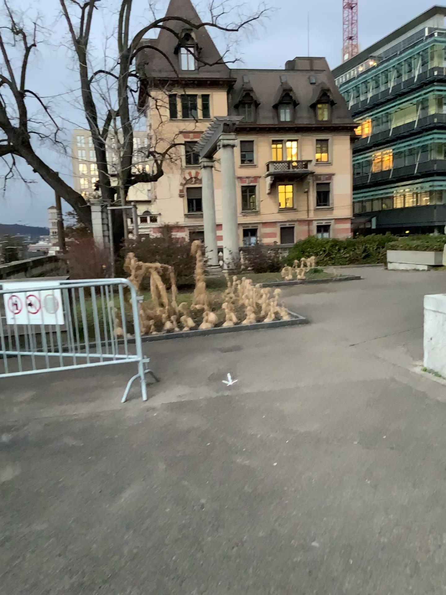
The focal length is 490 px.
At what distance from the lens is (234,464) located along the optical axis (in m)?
3.15

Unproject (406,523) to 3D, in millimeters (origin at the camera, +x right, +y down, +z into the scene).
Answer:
(902, 1133, 2412)

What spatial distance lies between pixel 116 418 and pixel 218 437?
101 centimetres

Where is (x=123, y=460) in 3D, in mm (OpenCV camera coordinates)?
(-671, 1147, 3346)

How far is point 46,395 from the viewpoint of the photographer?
191 inches

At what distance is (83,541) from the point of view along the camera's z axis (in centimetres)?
247

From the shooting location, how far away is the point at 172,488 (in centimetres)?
292

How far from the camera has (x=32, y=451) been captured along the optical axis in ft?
11.9

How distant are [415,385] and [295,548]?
2511 millimetres

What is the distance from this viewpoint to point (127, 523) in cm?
260

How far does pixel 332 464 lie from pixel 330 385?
153 centimetres

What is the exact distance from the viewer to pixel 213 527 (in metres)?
2.50

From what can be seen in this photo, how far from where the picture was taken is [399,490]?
8.87ft

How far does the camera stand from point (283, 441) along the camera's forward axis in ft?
11.2

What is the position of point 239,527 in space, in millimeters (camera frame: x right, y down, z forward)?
(87, 1189, 2482)
